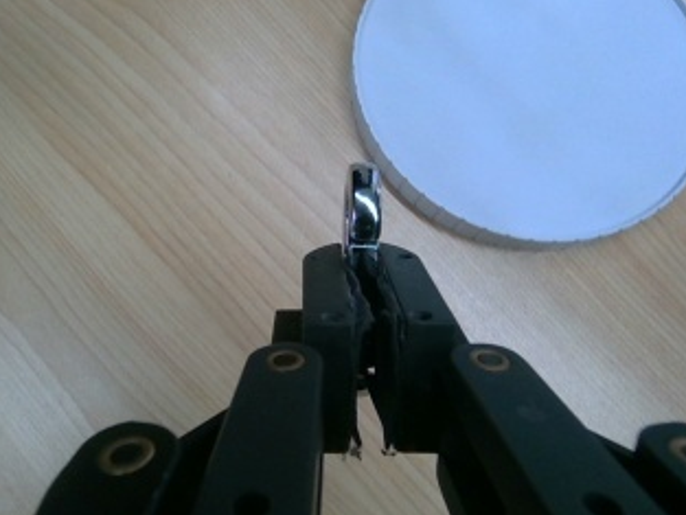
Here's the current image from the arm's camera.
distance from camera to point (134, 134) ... 22.2 cm
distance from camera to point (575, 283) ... 22.0 cm
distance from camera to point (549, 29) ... 23.3 cm
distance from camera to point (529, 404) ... 6.3 cm
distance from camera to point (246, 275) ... 21.1 cm
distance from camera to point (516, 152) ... 21.8 cm
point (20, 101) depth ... 22.2 cm
